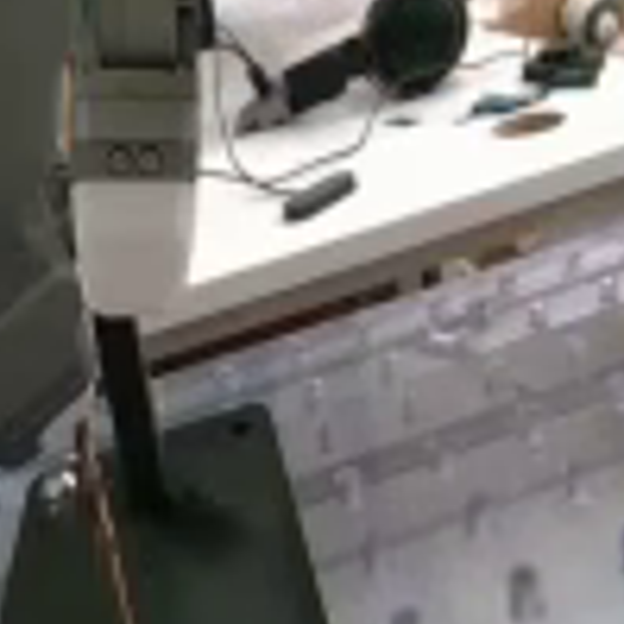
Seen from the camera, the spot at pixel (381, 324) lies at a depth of 29.7cm.
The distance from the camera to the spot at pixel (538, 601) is 17.6cm.
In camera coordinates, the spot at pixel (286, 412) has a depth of 26.2cm.
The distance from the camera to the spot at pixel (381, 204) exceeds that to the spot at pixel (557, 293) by 33.7cm.
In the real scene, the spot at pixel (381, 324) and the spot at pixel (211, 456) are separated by 8.8cm, point to point.
